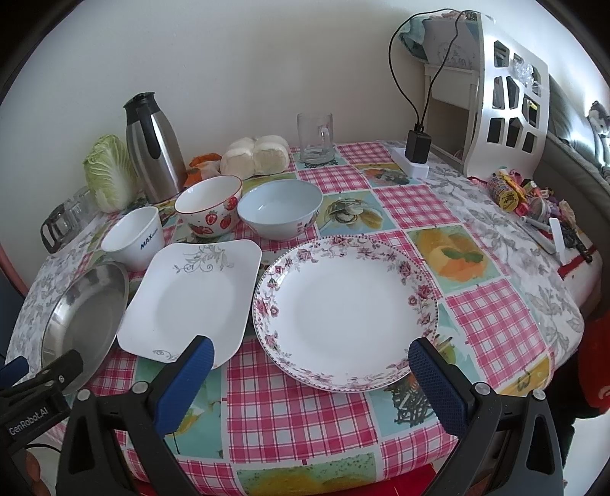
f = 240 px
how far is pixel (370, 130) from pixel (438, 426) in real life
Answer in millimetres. 745 mm.
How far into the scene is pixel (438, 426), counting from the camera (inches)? 5.7 in.
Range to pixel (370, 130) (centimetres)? 62.1 cm.
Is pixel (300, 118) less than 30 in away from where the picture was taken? Yes.
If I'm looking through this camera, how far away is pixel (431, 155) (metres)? 0.537 m.
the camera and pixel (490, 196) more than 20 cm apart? Yes.
